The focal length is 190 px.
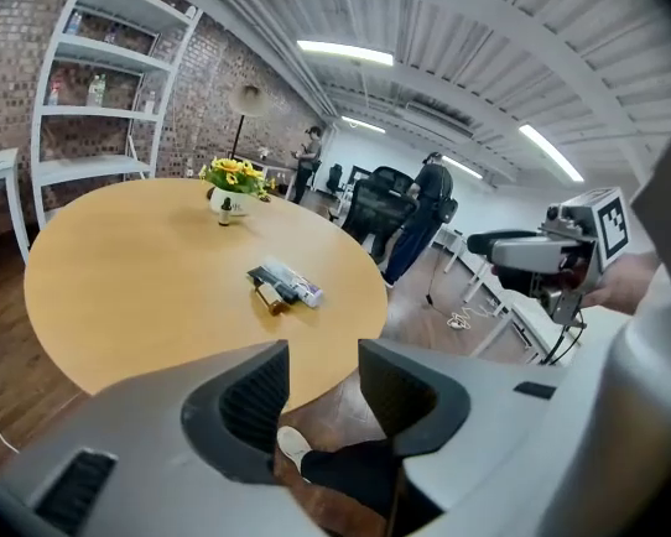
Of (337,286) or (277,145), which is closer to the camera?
(337,286)

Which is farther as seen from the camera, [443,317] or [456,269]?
[456,269]

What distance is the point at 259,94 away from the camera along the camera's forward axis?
440 mm

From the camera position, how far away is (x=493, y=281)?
12.577ft

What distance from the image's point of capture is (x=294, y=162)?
4.598 meters

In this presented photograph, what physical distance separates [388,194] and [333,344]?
1.169m

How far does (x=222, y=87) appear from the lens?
5.083 feet

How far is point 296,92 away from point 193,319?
4.885 m

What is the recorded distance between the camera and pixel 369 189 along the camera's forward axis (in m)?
1.217

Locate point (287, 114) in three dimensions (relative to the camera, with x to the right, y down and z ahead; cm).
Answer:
(-103.0, -342.0, 322.8)

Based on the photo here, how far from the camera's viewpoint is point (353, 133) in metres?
4.407

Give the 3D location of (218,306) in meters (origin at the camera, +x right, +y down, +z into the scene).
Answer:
(-0.186, 0.065, 0.267)

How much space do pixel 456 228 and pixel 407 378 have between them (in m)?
6.296

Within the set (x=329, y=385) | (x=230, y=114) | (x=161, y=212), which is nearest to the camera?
(x=329, y=385)

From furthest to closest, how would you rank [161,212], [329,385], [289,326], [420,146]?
[420,146] → [161,212] → [289,326] → [329,385]

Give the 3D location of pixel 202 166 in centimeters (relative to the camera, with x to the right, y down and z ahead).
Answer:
(-194.3, -145.4, 207.6)

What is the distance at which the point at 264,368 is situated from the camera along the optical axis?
0.270 ft

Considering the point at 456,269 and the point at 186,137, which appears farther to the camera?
the point at 456,269

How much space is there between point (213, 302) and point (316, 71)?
4.986 m

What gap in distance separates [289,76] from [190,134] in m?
2.390

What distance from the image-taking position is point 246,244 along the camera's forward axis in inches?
17.56

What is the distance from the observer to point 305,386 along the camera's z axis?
22.7cm

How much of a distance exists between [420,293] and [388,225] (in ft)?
5.046
